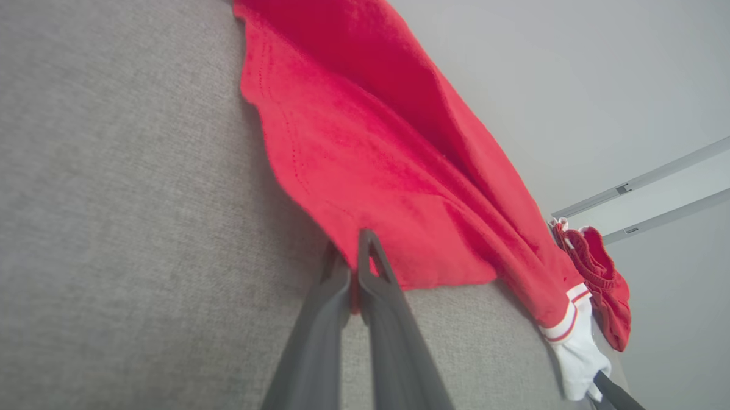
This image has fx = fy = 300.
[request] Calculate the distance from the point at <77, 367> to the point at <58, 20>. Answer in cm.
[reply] 12.3
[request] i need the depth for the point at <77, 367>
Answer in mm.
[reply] 71
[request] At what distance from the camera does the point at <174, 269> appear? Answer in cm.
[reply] 9.5
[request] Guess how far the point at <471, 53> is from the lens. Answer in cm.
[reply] 63.7
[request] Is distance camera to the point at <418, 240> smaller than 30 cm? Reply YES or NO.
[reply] YES
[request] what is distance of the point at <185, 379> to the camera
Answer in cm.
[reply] 8.6
